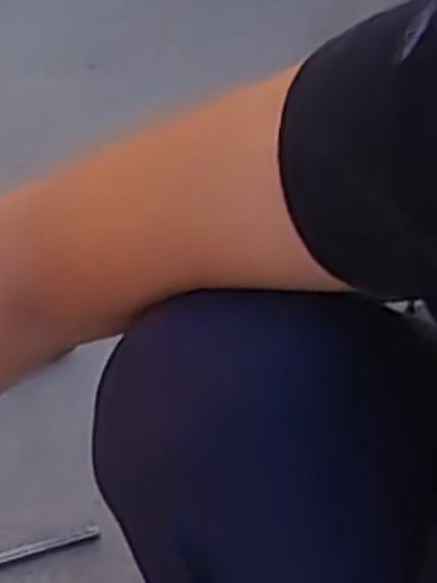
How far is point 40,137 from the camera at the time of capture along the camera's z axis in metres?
0.959

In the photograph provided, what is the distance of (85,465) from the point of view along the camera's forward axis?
0.768m

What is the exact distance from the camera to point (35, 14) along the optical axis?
1.069m

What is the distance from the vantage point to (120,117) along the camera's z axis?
1.003m

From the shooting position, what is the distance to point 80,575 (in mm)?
724

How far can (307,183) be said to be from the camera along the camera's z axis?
299 millimetres

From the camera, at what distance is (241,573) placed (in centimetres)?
34.0

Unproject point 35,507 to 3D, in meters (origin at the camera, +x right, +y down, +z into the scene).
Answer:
(-0.147, 0.174, 0.758)

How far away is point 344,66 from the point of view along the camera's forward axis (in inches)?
11.85

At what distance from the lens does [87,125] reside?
984 millimetres

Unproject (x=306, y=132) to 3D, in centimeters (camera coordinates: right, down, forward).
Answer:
(2.6, -4.8, 30.1)
